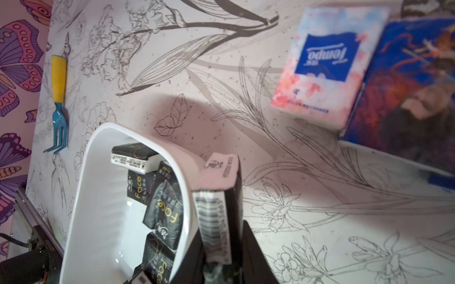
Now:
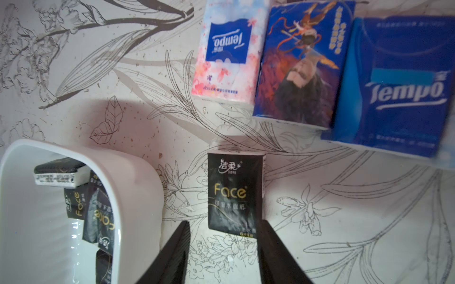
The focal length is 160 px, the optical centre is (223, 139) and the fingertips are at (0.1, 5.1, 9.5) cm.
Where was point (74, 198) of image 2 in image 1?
[136, 181]
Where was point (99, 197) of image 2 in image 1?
[165, 188]
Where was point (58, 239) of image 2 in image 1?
[115, 213]
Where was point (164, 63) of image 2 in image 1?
[237, 68]
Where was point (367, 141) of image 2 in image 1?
out of view
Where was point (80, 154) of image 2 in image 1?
[159, 147]
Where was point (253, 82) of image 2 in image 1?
[351, 103]
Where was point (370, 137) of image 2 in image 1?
out of view
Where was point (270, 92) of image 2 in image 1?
[373, 118]
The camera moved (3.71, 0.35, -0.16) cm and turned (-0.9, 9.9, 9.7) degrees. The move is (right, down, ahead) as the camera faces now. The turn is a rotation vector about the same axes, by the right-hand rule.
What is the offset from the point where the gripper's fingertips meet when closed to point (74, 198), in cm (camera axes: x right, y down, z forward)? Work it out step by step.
Same point in image 1: (136, 181)
Lens distortion: small
With the camera's turn undone = (136, 181) rotated by (0.9, -9.9, -9.7) degrees = (106, 201)
Disparity in x = 106 - 74 = 32 px
Pixels from centre = 106 - 223 = -117 px
Depth = (focal length * move right - pixels from centre * move ahead) / disparity = (160 * 3.71 - (-117) * (-0.16)) / 32 = (593.6 - 18.72) / 32 = 574.88 / 32 = 18.0 cm
Right of the camera ≈ -16.9 cm
Down from the camera ≈ 6.2 cm
Offset = (right, down, depth) - fingertips = (-16.9, 6.2, 18.0) - (0.1, 5.1, 9.5) = (-17.0, 1.1, 8.5) cm
Between the fingers? no
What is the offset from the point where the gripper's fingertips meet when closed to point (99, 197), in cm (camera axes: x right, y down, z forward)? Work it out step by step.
Same point in image 1: (165, 188)
Lens distortion: small
With the camera's turn undone = (165, 188) rotated by (0.9, -9.9, -9.7) degrees = (142, 201)
Disparity in x = 142 - 99 = 43 px
Pixels from centre = 142 - 223 = -81 px
Depth = (focal length * move right - pixels from centre * move ahead) / disparity = (160 * 3.71 - (-81) * (-0.16)) / 43 = (593.6 - 12.96) / 43 = 580.64 / 43 = 13.5 cm
Right of the camera ≈ -10.6 cm
Down from the camera ≈ 4.6 cm
Offset = (right, down, depth) - fingertips = (-10.6, 4.6, 13.5) - (0.1, 5.1, 9.5) = (-10.7, -0.5, 4.0) cm
Between the fingers? no
